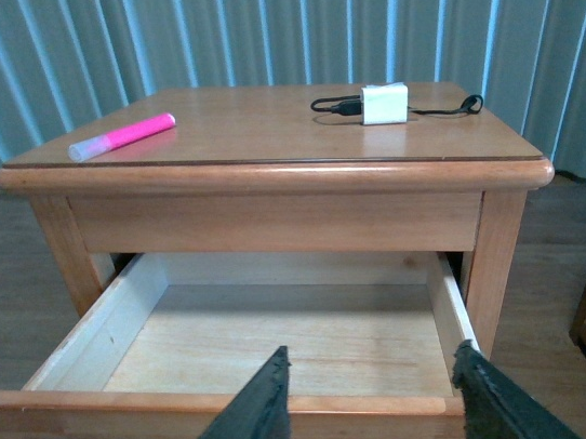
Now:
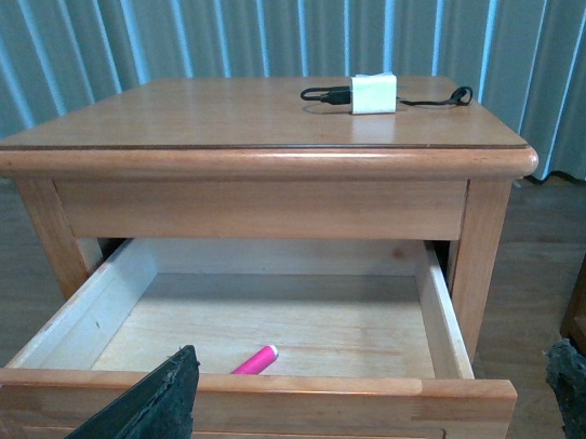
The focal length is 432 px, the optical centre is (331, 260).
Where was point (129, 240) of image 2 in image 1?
[141, 254]
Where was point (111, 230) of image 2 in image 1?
[125, 246]
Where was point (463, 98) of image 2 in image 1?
[473, 107]
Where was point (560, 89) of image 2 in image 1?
[564, 89]
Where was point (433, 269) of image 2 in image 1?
[447, 280]
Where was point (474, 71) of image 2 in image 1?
[476, 77]
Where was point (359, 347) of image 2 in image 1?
[374, 359]
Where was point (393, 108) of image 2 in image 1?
[404, 118]
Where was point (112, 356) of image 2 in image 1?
[127, 371]
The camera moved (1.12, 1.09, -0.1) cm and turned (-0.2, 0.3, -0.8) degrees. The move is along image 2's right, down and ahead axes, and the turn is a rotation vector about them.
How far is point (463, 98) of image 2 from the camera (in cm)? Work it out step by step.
In image 1: (473, 107)
Lens distortion: small
Corrected for the turn = (473, 107) rotated by (0.2, -0.3, 0.8) degrees = (473, 108)
Disparity in x = 473 - 463 = 10 px
Pixels from centre = 473 - 331 = 142 px
Depth = (focal length × move right - pixels from centre × move ahead) / disparity = (432 × 1.12 - 142 × (-0.1)) / 10 = (483.84 - (-14.2)) / 10 = 498.04 / 10 = 49.8 cm
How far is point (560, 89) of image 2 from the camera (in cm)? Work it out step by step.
In image 1: (564, 89)
Lens distortion: small
Corrected for the turn = (564, 89) rotated by (0.2, -0.3, 0.8) degrees = (564, 91)
Disparity in x = 564 - 560 = 4 px, too small to triangulate
Estimated depth ≈ 154.1 cm
